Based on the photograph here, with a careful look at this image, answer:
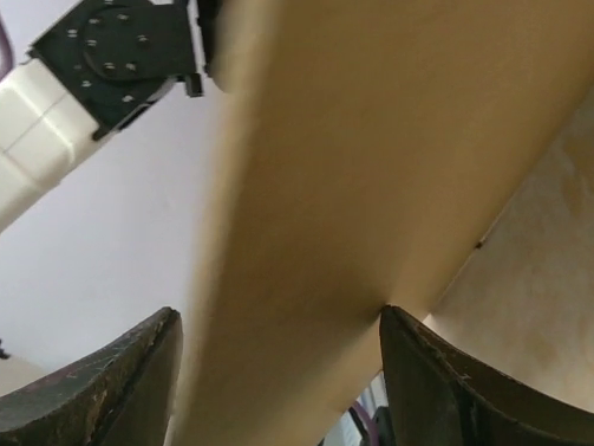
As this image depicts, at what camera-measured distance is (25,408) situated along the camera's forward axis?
74 mm

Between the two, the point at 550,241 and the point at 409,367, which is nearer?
the point at 409,367

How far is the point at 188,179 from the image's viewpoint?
0.564m

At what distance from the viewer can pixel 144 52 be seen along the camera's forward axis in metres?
0.273

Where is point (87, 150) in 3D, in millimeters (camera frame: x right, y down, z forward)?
(-117, -40, 286)

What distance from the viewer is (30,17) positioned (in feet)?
1.524

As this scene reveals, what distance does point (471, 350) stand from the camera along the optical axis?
358mm

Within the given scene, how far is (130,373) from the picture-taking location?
0.099 meters

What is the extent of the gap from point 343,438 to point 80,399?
521 mm

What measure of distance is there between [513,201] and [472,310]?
0.083 metres

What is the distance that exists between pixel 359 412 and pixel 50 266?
1.295 ft

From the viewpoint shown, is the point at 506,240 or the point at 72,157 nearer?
the point at 72,157

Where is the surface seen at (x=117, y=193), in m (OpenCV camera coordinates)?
(-0.199, -0.032, 0.566)

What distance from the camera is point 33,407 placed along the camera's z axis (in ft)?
0.246

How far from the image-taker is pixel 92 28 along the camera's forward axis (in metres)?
0.266

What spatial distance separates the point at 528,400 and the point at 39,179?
277 mm

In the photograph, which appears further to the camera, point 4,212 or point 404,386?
point 4,212
